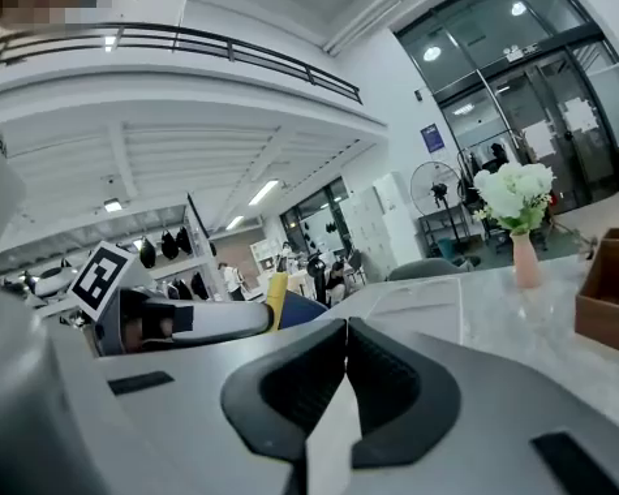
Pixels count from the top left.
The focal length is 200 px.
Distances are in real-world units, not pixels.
What distance is there between pixel (418, 113) and pixel (348, 59)?
Answer: approximately 7.3 feet
Quick one: depth of pixel (192, 239)?
Answer: approximately 5.9 feet
What's the z-distance of pixel (322, 231) from the camera?
Answer: approximately 15.9 feet
How much distance lies between pixel (192, 239) and pixel (484, 159), point to point?
Answer: approximately 12.2 feet
Estimate depth: pixel (348, 59).
Answer: approximately 10.4 feet
